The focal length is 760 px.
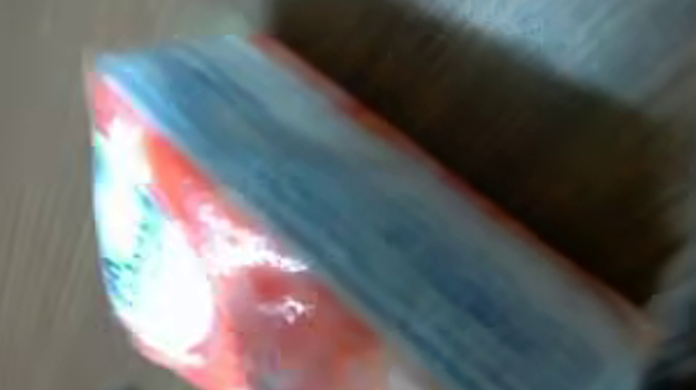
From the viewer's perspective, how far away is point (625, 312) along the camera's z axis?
3.35 inches

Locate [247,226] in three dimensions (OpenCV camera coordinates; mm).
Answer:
(-11, 3, 86)

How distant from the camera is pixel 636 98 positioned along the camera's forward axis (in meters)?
0.08

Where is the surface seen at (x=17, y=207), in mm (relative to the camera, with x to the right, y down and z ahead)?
(-98, 4, 229)

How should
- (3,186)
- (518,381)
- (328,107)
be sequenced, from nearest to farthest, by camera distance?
(518,381)
(328,107)
(3,186)

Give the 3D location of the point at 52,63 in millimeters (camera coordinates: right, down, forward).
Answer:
(-68, -31, 176)

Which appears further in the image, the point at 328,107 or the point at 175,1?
the point at 175,1

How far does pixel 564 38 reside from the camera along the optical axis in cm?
8.4

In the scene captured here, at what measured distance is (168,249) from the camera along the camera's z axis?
99 mm

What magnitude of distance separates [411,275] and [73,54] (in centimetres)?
11.6

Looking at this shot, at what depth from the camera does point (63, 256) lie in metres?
0.22

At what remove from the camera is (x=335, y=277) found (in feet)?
0.27

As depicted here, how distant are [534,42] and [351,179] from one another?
0.03 m

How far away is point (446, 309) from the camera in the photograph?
79 mm

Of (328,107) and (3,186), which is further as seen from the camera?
(3,186)

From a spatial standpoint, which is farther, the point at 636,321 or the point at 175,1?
the point at 175,1

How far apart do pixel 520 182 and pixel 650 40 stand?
1.01 inches

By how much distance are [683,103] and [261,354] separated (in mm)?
56

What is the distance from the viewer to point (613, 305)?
0.09m

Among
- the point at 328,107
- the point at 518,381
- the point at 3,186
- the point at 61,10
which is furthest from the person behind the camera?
the point at 3,186

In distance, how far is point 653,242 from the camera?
0.09 m

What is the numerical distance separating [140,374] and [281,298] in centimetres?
14.1
